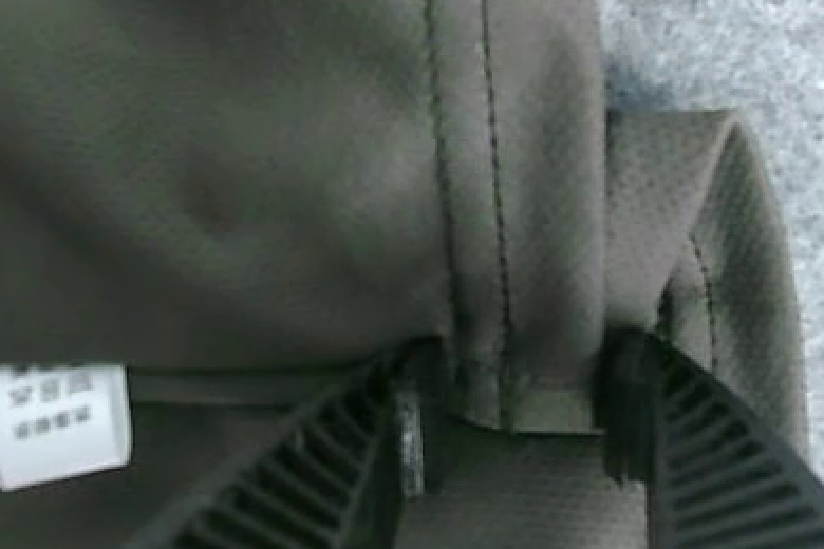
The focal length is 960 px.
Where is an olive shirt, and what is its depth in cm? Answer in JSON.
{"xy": [184, 169], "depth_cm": 11.3}
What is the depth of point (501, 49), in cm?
11.2
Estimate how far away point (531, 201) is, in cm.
11.2
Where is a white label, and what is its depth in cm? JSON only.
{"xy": [58, 423], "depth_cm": 11.5}
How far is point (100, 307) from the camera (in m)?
0.115
